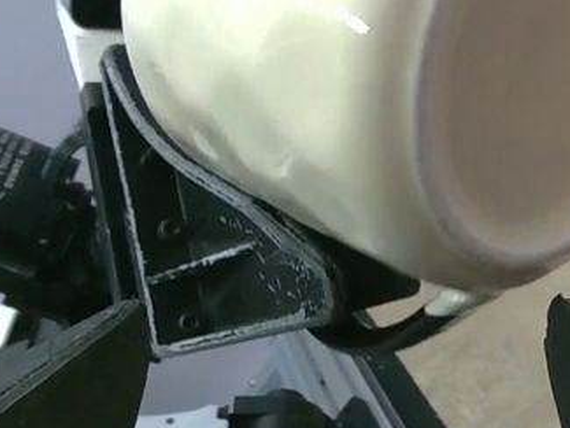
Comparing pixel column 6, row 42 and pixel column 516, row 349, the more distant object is pixel column 6, row 42.
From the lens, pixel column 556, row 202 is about 0.113 m away.
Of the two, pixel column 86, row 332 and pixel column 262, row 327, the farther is pixel column 262, row 327.
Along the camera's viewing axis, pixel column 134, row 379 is 0.142 m out.
